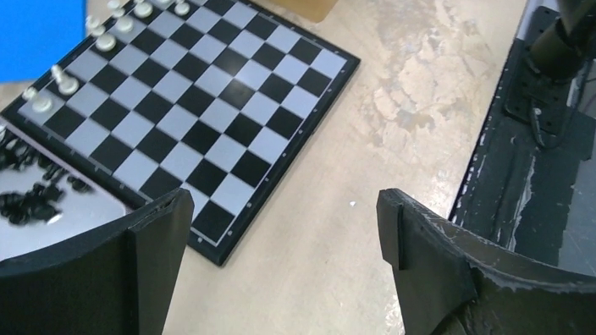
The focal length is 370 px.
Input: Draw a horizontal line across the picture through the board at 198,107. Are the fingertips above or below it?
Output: The fingertips appear below the board at 198,107 in the picture.
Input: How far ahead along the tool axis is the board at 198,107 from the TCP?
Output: Roughly 208 millimeters ahead of the tips.
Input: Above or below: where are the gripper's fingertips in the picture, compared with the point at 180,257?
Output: In the picture, the gripper's fingertips are above the point at 180,257.
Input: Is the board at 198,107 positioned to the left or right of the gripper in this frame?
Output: Left.
